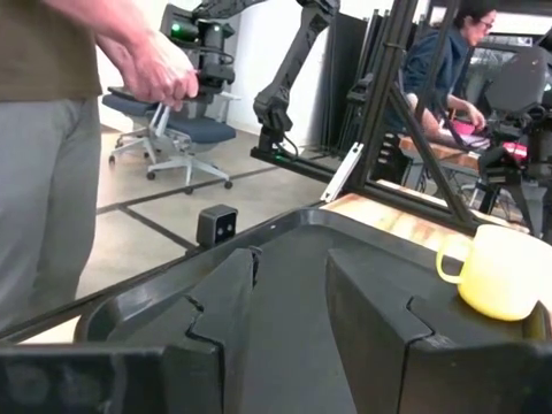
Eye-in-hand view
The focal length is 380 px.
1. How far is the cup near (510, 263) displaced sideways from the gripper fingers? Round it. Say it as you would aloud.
Twenty-six centimetres right.
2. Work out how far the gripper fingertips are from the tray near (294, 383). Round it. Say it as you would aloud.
Twenty-three centimetres.
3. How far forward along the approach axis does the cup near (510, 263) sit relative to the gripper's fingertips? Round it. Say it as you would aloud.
Twenty-six centimetres.
